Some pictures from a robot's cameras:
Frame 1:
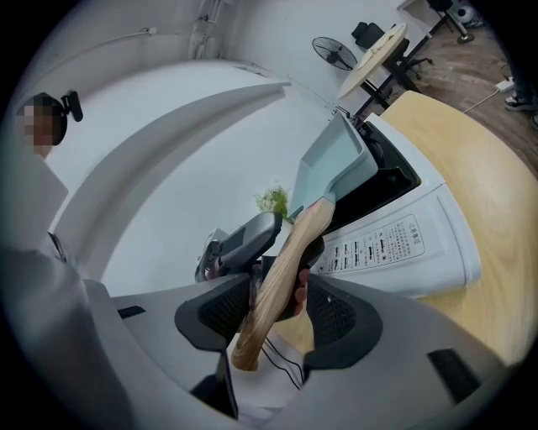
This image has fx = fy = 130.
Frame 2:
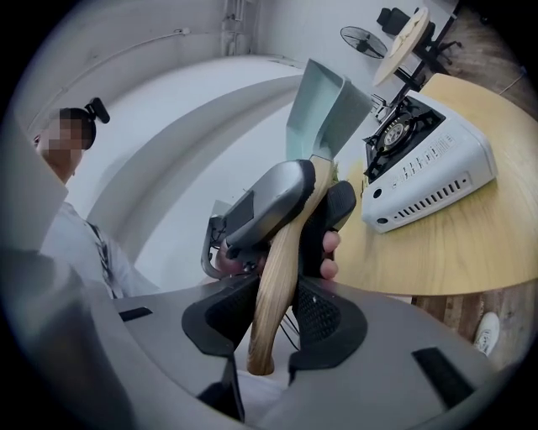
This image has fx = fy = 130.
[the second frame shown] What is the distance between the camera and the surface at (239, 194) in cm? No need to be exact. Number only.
45

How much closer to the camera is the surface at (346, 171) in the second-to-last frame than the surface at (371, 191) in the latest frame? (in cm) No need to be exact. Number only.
11

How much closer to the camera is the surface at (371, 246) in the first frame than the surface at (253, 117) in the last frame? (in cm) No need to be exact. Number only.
54

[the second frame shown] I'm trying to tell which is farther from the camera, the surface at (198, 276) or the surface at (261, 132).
surface at (261, 132)

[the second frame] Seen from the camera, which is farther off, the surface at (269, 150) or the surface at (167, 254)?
surface at (269, 150)

